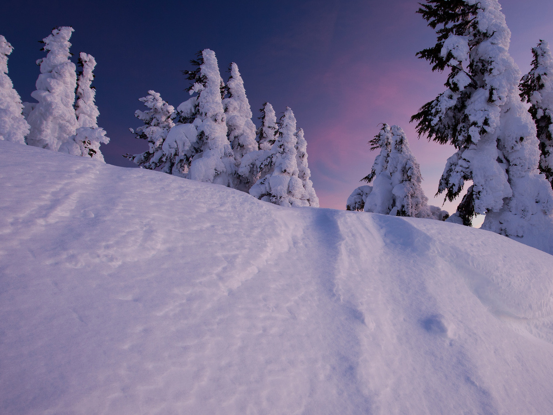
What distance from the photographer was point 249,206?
3.57m

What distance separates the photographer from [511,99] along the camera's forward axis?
7792mm

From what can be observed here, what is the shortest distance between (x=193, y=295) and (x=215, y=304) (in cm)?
17

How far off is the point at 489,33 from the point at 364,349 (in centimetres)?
1025

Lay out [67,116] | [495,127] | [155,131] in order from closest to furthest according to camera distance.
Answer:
[495,127]
[67,116]
[155,131]

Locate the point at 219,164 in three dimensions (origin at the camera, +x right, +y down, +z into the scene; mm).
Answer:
(-2754, -2293, 16331)

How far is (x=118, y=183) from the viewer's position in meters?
3.27

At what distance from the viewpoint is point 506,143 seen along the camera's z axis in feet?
26.0

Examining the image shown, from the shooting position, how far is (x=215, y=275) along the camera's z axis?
2542 mm

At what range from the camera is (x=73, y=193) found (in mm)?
2918

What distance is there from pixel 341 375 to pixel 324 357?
16cm

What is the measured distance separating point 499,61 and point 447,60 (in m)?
1.42

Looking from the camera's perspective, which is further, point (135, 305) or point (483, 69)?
point (483, 69)

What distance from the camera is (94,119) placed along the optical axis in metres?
24.4

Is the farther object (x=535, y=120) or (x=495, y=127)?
(x=535, y=120)

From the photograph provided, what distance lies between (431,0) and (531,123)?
5200mm

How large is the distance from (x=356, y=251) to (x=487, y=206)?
268 inches

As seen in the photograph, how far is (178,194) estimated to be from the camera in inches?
133

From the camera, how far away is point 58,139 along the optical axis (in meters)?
20.2

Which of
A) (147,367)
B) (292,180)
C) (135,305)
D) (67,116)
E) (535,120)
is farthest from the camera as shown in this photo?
(67,116)

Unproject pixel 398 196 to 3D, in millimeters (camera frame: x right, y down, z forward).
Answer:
(5496, -507, 12794)

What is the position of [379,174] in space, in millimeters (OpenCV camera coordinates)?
(5098, -1599, 14057)

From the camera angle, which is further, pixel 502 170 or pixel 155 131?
pixel 155 131
